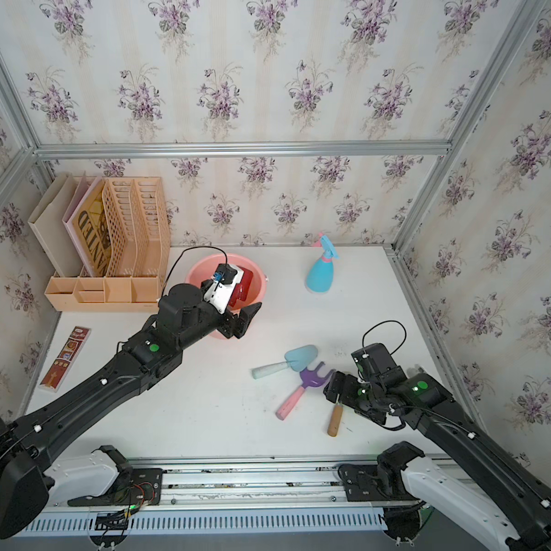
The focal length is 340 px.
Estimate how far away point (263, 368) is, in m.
0.924
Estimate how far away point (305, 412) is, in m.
0.855
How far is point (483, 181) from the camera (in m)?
0.911
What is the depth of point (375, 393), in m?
0.641
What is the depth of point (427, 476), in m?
0.600
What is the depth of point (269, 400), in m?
0.877
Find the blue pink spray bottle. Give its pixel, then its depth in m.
(320, 279), 1.100 m
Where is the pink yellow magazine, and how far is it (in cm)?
(86, 220), 94.4 cm
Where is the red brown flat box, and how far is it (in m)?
(73, 344), 0.958 m
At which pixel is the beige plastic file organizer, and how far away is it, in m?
(140, 203), 1.106 m
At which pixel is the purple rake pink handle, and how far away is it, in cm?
(308, 378), 91.0 cm
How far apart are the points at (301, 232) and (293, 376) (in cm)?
54.5
